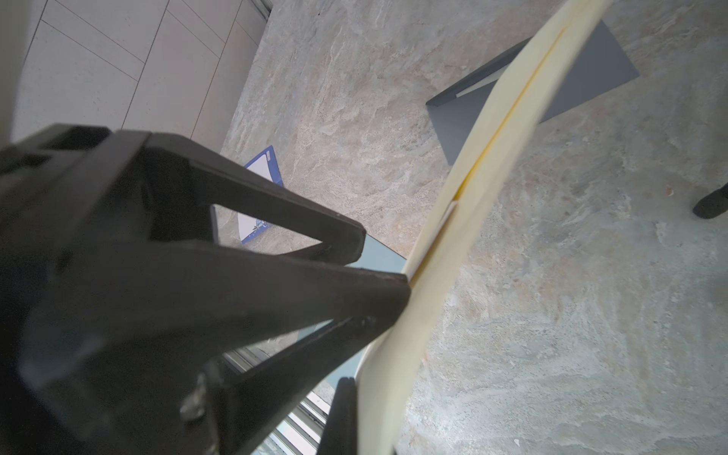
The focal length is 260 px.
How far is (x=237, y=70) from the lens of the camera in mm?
662

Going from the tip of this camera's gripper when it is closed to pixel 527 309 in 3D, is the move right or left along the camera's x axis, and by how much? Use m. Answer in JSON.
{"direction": "right", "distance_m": 0.214}

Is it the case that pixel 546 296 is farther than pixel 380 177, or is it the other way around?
pixel 380 177

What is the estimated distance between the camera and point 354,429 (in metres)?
0.065

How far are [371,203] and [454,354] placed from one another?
242mm

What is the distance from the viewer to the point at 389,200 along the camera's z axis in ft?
1.370

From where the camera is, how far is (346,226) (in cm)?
11.6

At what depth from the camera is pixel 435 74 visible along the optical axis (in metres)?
0.417

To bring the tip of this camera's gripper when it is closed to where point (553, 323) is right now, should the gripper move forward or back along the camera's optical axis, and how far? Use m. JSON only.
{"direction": "forward", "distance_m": 0.203}

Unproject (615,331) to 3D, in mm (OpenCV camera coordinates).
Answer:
(283, 90, 273)

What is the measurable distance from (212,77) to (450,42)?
1.795 ft

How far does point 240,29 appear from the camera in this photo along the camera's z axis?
639 mm

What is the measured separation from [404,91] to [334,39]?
0.718 ft

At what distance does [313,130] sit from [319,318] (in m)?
0.505

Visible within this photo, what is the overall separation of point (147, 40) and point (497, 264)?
0.746 meters

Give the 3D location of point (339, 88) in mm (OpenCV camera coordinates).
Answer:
(-26, -281, 503)

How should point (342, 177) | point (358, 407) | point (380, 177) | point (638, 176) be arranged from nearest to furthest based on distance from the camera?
point (358, 407) → point (638, 176) → point (380, 177) → point (342, 177)

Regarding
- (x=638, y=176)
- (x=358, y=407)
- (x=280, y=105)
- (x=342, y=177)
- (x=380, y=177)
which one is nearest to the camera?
(x=358, y=407)

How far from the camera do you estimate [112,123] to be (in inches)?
19.83

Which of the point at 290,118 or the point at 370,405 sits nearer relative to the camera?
the point at 370,405

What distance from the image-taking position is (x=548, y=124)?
33.5 cm

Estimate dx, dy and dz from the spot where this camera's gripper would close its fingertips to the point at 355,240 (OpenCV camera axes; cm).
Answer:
(0.0, -5.1, 2.7)

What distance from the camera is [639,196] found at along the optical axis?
28.3cm

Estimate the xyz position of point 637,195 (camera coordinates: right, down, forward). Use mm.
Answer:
(318, -48, 284)

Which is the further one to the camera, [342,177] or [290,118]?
[290,118]

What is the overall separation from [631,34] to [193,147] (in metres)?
0.496

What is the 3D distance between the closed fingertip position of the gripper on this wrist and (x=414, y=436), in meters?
0.325
